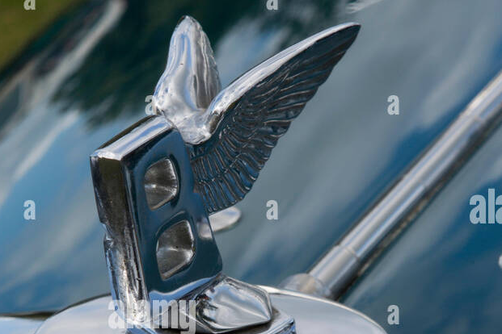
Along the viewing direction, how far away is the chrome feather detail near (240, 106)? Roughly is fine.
17 inches
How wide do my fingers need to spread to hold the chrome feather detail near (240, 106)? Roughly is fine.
2 inches
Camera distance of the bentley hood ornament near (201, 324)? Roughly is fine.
17 inches
